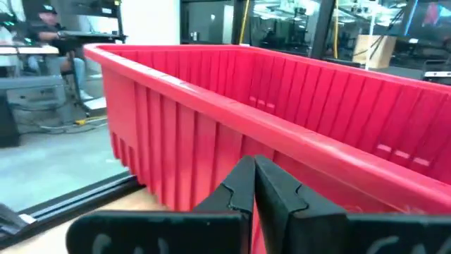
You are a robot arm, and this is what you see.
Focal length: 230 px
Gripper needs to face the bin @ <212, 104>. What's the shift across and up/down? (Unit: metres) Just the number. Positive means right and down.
-0.023, -0.010
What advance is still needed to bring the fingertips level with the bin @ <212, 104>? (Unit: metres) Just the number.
0.086
